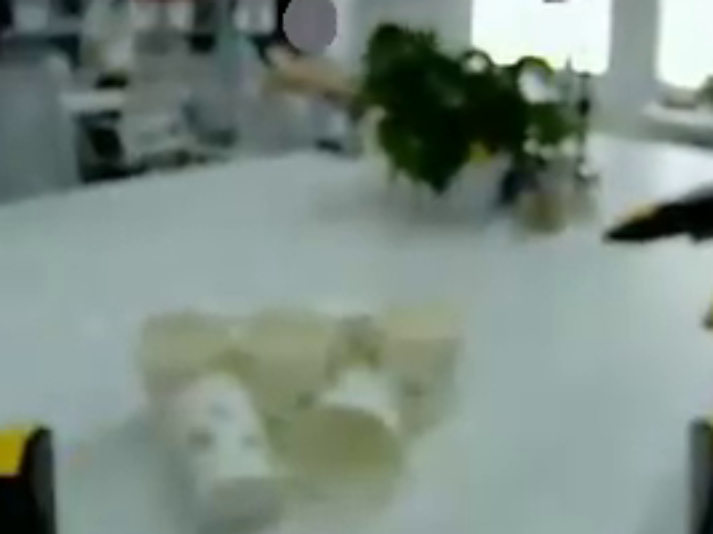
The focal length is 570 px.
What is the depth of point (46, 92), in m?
1.026
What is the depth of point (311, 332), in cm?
39.2
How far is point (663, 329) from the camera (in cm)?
54.2
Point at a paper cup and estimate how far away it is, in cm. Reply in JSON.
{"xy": [212, 428], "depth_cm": 30.4}
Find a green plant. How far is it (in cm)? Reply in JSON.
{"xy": [444, 108], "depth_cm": 81.5}
